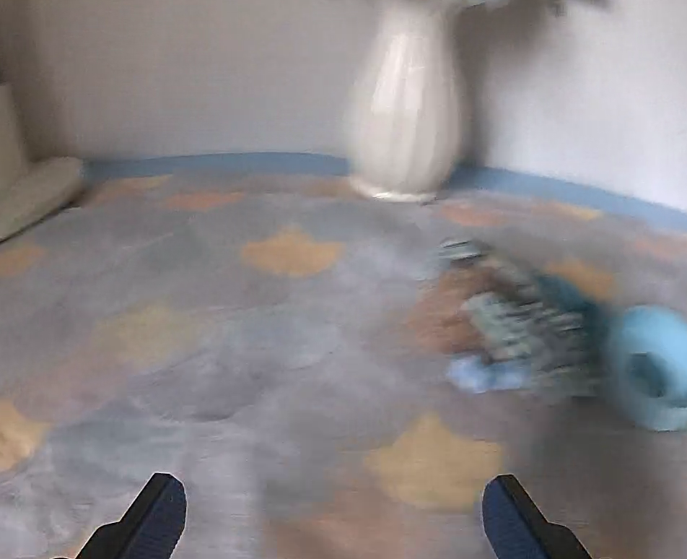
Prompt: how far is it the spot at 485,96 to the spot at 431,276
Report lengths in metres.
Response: About 0.24 m.

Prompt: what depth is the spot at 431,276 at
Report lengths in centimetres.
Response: About 25 cm.

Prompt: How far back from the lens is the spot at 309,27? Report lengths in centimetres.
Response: About 34 cm.

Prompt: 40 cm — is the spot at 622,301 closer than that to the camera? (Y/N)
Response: Y.

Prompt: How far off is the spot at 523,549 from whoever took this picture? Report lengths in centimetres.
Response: About 7 cm.

